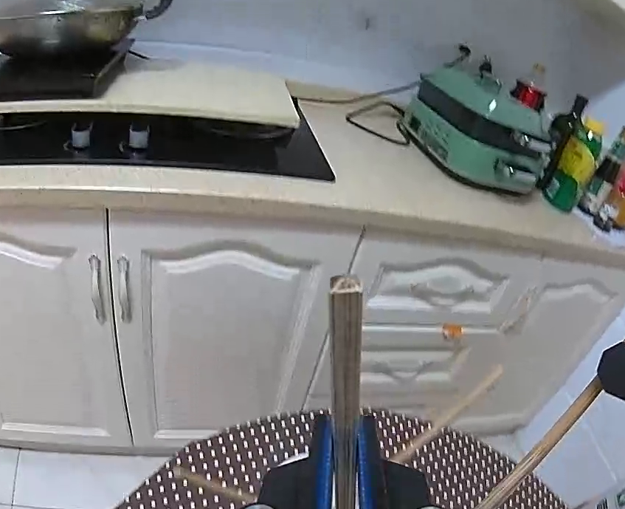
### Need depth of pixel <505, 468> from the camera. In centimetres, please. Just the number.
44.1

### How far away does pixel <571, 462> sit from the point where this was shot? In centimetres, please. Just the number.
108.6

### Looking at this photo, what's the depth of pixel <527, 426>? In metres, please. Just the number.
1.300

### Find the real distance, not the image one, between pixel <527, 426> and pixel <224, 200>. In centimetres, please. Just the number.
123.7

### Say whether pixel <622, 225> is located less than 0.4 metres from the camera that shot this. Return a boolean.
false

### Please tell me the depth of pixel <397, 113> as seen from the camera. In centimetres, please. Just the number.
115.1

